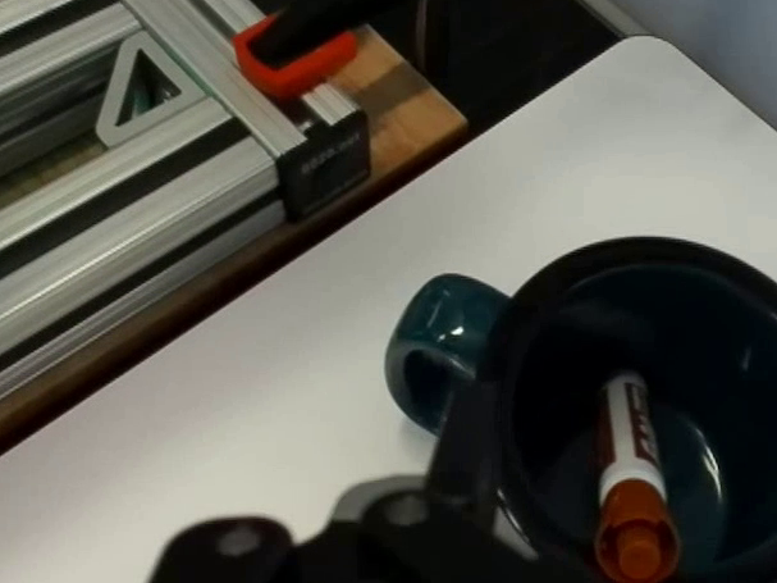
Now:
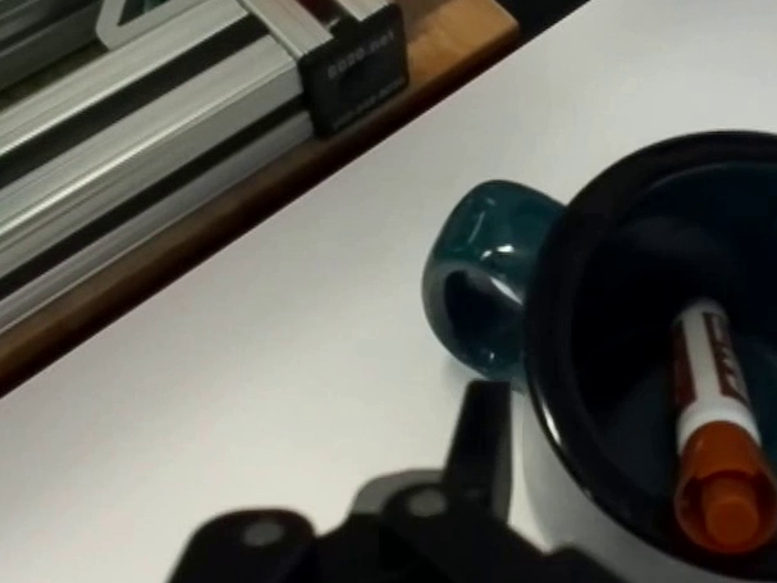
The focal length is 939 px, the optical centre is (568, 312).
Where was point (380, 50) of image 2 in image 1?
[347, 149]
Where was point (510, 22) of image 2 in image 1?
[459, 119]
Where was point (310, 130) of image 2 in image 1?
[282, 216]
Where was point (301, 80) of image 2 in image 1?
[278, 175]
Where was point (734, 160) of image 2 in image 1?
[650, 261]
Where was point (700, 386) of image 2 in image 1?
[619, 448]
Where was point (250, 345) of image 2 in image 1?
[227, 407]
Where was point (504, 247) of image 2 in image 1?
[457, 331]
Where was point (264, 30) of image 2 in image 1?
[245, 131]
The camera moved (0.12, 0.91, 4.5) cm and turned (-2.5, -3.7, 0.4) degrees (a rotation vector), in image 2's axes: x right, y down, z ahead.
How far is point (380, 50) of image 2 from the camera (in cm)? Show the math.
In image 1: (347, 149)
Lens distortion: small
With the camera's turn undone = (347, 149) rotated by (2.5, 3.7, -0.4) degrees = (407, 110)
Disparity in y = 110 - 50 = 60 px
Pixels from centre = 110 - 312 = -202 px
Depth = (focal length * move down - pixels from centre * move ahead) / disparity = (939 * 0.91 - (-202) * 4.5) / 60 = (854.49 - (-909)) / 60 = 1763.49 / 60 = 29.4 cm
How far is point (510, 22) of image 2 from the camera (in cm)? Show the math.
In image 1: (459, 119)
Lens distortion: small
With the camera's turn undone = (459, 119) rotated by (2.5, 3.7, -0.4) degrees = (518, 78)
Disparity in y = 78 - 22 = 56 px
Pixels from centre = 78 - 312 = -234 px
Depth = (focal length * move down - pixels from centre * move ahead) / disparity = (939 * 0.91 - (-234) * 4.5) / 56 = (854.49 - (-1053)) / 56 = 1907.49 / 56 = 34.1 cm
